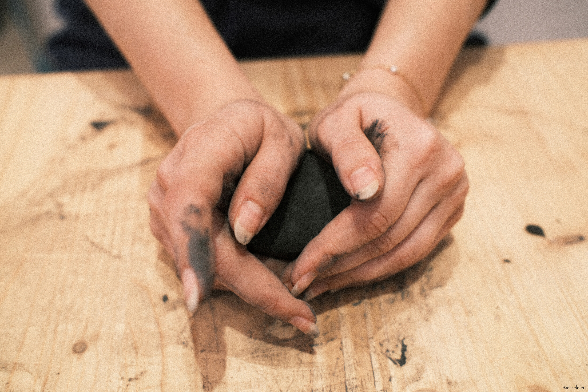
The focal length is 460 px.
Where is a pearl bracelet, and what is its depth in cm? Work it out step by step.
Position in the image: (394, 72)
Edge pixels: (344, 72), (422, 96)
Size in pixels = √((422 − 344)² + (96 − 72)²) = 82 px
Physical size ≈ 5.8 cm
Distance = focal length × physical size ÷ size in pixels = 460 × 5.8 ÷ 82 = 32.5 cm
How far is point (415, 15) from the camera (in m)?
0.338
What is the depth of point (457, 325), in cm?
26.4
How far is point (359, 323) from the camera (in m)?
0.267
